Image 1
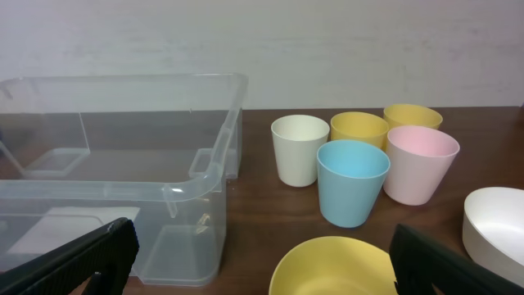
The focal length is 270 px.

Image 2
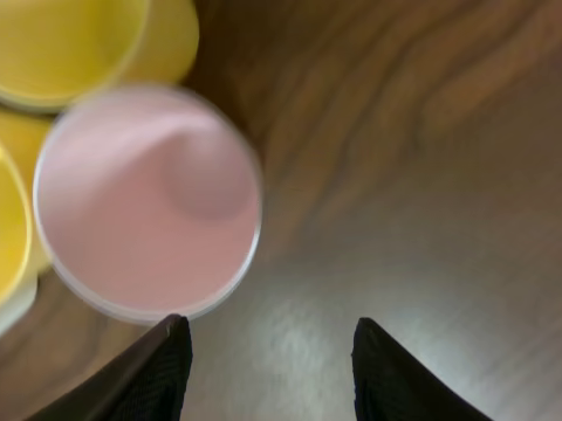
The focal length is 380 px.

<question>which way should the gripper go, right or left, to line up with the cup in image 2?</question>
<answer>Left</answer>
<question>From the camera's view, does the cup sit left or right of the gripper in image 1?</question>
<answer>Right</answer>
